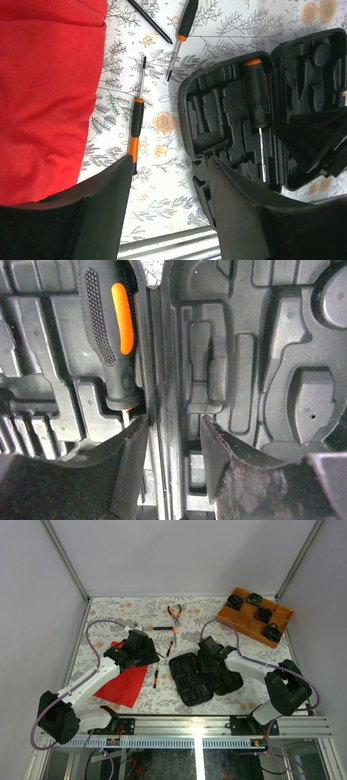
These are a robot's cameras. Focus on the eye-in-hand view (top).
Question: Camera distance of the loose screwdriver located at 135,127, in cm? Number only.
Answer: 24.8

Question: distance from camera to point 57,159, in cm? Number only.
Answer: 21.5

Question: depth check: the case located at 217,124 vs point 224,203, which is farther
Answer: case located at 217,124

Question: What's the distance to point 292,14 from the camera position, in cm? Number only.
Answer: 30.6

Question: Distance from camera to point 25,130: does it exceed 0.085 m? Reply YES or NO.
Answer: YES

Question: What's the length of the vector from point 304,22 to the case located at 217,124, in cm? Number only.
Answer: 21.6

